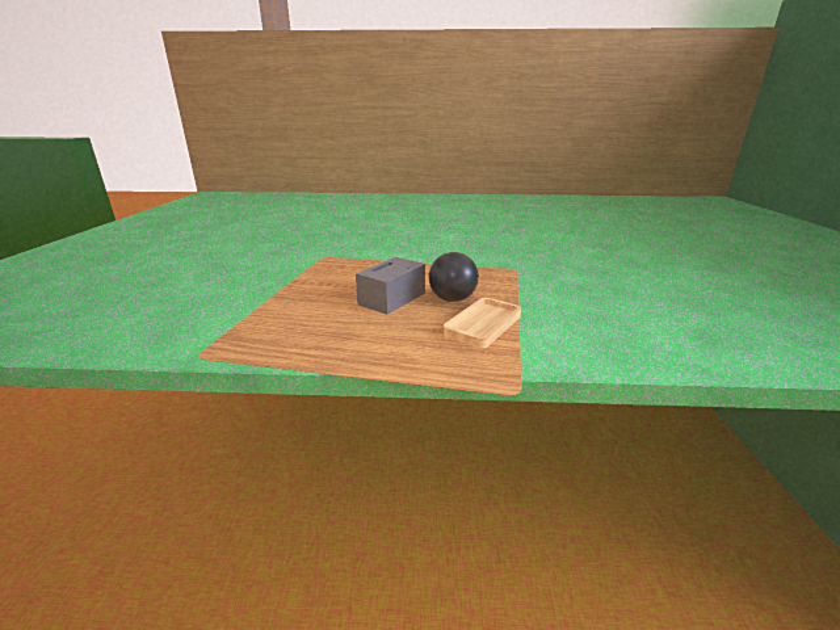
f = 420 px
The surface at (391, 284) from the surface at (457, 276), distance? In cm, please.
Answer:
8.9
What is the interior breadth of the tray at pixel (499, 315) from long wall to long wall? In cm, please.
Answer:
5.0
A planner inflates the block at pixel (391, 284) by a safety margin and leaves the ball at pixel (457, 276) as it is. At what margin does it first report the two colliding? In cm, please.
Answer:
1.1
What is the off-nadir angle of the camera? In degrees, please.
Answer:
64
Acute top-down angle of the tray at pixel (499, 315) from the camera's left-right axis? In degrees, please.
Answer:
55
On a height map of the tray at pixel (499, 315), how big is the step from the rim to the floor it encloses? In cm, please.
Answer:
0.8
